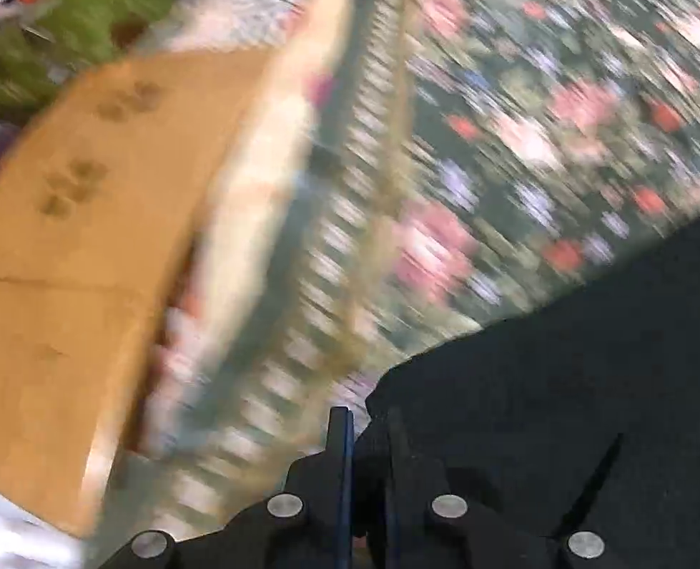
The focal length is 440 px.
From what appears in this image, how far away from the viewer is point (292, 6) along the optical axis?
573mm

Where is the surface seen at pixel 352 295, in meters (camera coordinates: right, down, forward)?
(0.001, 0.006, 0.228)

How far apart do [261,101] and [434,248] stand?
0.232 m

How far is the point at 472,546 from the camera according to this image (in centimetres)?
6.3

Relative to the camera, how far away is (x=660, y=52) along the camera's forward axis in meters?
0.352

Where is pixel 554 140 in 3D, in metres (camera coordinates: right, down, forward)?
(0.160, -0.116, 0.307)

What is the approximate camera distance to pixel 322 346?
0.685 feet

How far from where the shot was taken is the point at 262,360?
0.649 ft

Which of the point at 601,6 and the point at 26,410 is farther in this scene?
the point at 601,6

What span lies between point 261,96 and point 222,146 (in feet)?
0.230

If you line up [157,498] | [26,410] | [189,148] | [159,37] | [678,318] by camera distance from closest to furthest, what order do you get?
[678,318] → [157,498] → [26,410] → [189,148] → [159,37]

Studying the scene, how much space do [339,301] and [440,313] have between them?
5.9cm

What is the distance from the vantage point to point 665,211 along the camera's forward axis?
0.198m

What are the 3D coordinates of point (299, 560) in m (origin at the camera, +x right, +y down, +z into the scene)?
(-0.009, 0.048, 0.065)

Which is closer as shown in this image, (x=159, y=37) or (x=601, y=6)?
(x=601, y=6)

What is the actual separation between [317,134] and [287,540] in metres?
0.245

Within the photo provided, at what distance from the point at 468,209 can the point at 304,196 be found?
10.2 cm

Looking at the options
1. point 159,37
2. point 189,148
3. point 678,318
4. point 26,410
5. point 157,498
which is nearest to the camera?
point 678,318

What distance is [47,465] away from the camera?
21.2 centimetres

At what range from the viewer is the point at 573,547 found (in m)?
0.059

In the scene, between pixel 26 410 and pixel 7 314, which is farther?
pixel 7 314

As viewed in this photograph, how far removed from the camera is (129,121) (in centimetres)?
39.9

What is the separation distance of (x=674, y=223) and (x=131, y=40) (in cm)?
88.9
